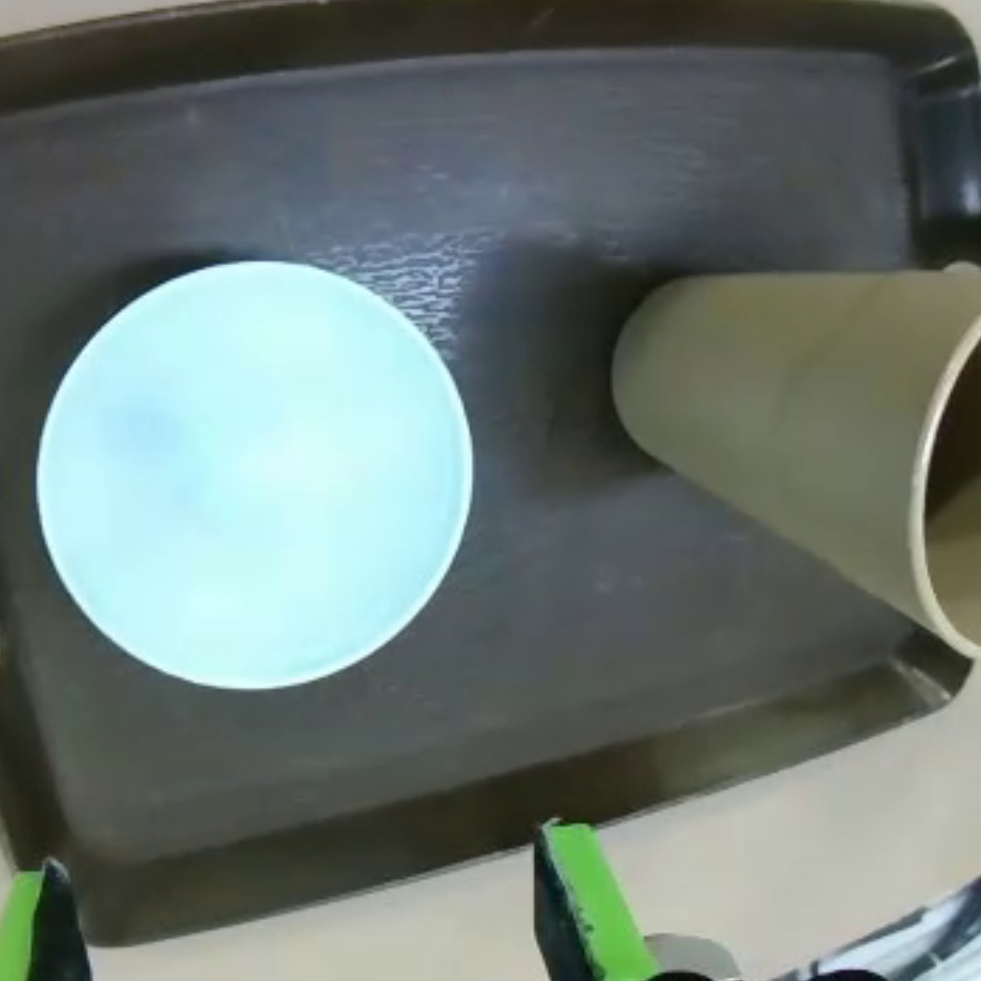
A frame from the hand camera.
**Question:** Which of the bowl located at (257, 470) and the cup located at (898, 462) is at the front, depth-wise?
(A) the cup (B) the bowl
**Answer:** A

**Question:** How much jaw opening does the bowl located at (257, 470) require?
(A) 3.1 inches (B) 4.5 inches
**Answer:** B

